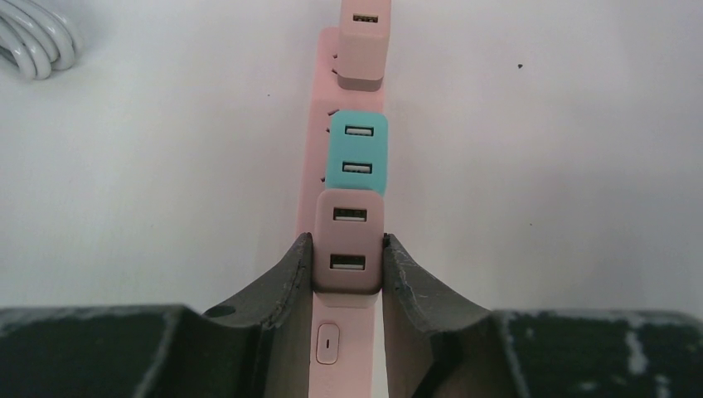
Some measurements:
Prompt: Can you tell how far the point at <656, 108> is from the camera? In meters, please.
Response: 0.240

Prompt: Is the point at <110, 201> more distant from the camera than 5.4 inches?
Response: Yes

